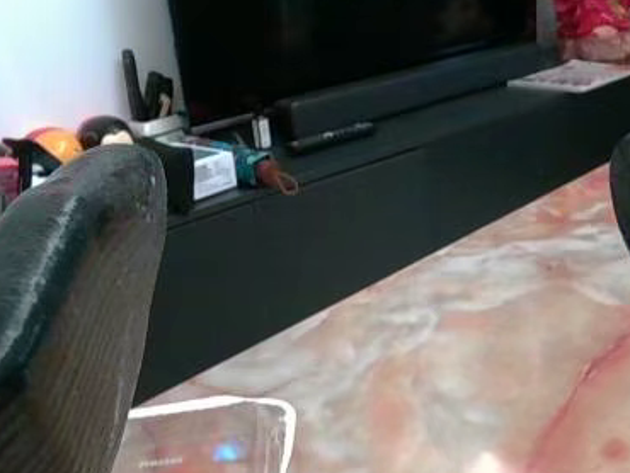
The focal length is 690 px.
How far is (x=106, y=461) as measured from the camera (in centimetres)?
7.7

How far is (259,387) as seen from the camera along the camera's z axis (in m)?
0.338

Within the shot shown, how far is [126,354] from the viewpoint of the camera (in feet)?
0.259

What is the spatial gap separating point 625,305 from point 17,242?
0.358m

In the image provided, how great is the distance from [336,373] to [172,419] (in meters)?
0.080

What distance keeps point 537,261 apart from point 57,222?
393 mm

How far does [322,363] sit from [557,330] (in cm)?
12.0

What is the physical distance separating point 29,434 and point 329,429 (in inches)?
9.78

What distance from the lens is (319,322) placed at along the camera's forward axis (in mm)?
389

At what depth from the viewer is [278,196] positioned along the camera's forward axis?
108.9 cm

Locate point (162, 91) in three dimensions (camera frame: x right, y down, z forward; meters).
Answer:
(-0.294, -0.282, 1.323)

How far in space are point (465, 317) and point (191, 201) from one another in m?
0.711

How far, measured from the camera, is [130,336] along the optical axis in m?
0.080

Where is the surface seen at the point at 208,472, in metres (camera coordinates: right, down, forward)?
(-0.043, 0.096, 0.284)

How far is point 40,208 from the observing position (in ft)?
0.231

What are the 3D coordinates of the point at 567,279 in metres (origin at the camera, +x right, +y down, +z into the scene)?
(0.146, 0.025, 0.398)

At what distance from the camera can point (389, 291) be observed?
0.412 metres

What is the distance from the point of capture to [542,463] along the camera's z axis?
0.877 feet
